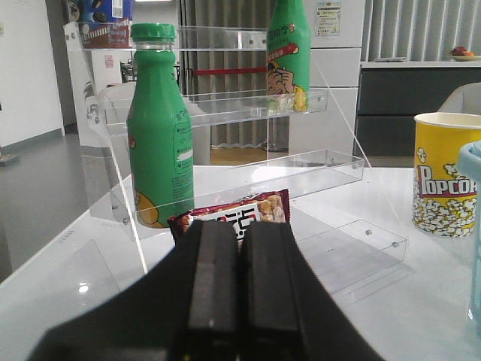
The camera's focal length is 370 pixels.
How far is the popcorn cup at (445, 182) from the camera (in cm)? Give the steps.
Real size ≈ 19.9 cm
Opposite edges: (445, 236), (447, 113)
Apparent size = sqrt((447 - 445)^2 + (236 - 113)^2) = 123 px
Depth = focal length * real size / apparent size = 370 * 19.9 / 123 = 59.9 cm
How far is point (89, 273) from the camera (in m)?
0.497
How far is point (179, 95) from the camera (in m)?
0.380
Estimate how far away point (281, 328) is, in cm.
6.8
